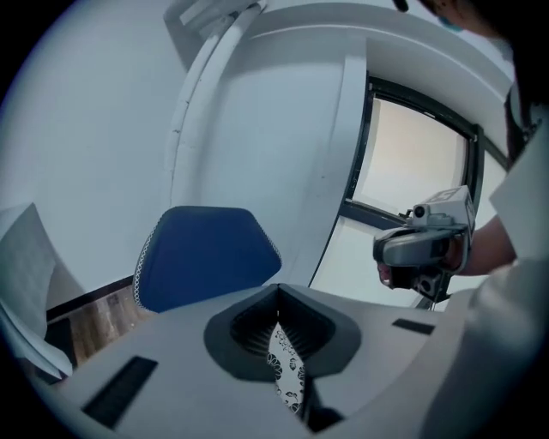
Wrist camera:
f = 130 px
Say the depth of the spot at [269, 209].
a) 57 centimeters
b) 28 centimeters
a

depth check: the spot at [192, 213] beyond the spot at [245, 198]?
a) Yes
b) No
b

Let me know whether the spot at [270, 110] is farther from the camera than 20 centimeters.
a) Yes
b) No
a

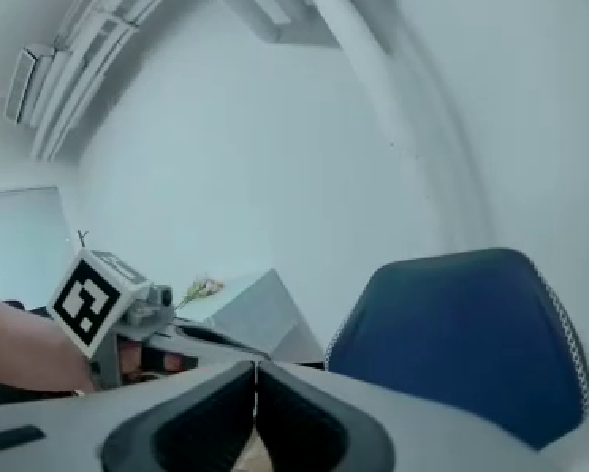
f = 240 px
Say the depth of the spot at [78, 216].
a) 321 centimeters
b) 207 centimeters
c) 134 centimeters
b

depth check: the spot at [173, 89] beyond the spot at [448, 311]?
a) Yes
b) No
a

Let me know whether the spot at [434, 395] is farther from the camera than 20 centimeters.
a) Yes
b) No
a

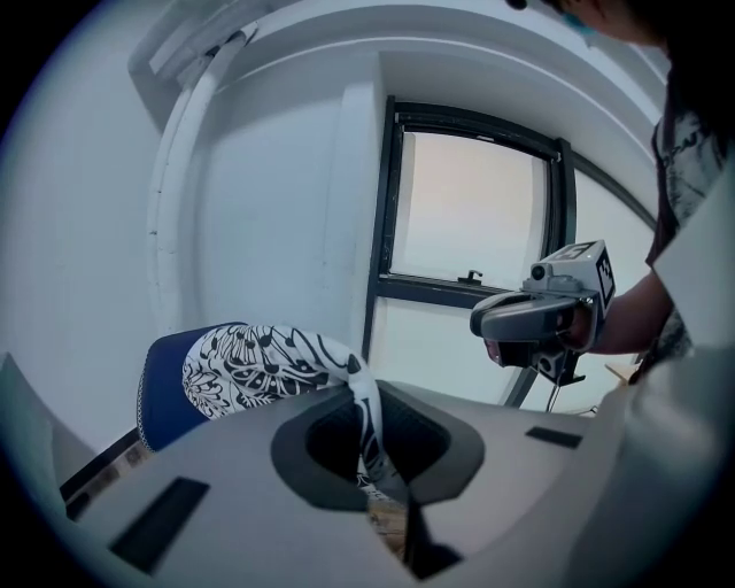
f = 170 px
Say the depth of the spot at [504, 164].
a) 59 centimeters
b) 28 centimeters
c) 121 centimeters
a

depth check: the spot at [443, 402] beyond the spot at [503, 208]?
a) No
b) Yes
a

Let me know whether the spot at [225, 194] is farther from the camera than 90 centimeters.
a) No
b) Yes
a

